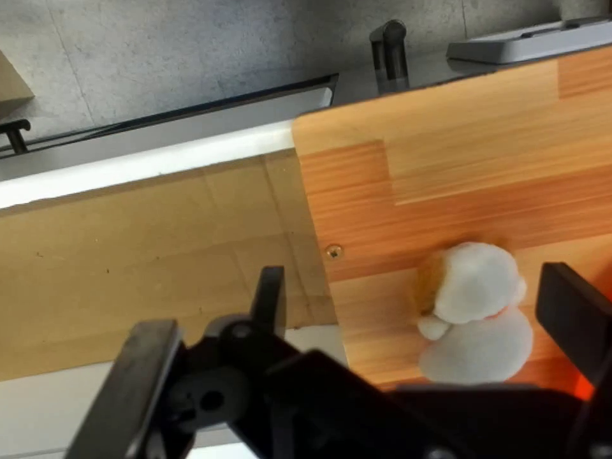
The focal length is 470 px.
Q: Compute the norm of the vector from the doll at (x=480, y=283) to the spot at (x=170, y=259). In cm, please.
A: 21.3
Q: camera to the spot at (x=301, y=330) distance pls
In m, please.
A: 0.332
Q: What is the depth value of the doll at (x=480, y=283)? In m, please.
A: 0.191
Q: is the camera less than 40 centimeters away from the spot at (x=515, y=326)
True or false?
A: true
